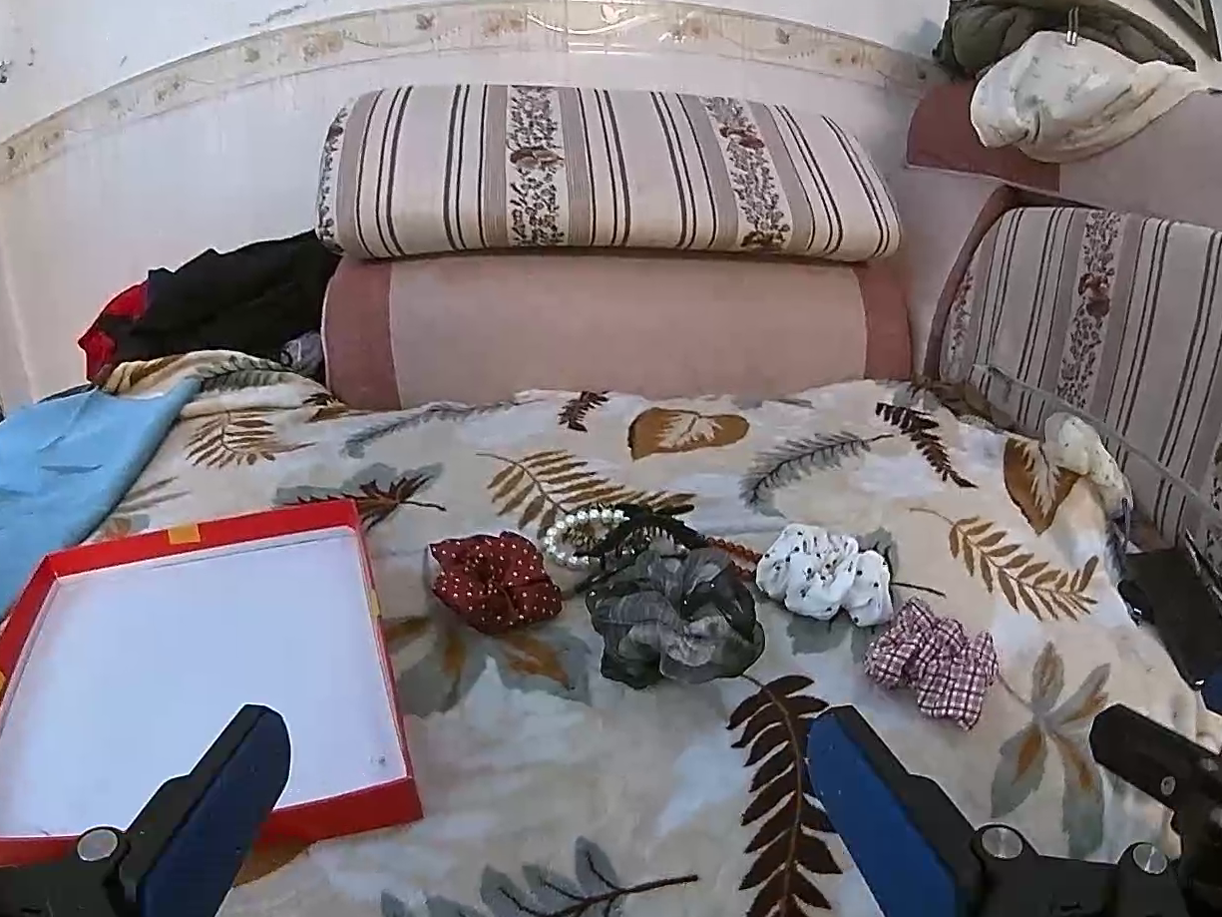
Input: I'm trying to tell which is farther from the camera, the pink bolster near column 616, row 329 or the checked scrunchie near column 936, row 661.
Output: That's the pink bolster.
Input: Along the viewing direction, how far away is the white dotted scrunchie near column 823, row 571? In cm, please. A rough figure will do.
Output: Close to 36 centimeters.
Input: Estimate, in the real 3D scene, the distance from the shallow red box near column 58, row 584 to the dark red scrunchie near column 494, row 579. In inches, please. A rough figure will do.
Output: It comes to 14 inches.
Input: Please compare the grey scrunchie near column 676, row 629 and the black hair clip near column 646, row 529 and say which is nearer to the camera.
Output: The grey scrunchie is closer.
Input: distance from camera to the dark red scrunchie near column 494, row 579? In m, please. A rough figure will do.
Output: The depth is 0.36 meters.
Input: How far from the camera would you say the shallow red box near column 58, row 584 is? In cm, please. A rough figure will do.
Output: The depth is 36 centimeters.
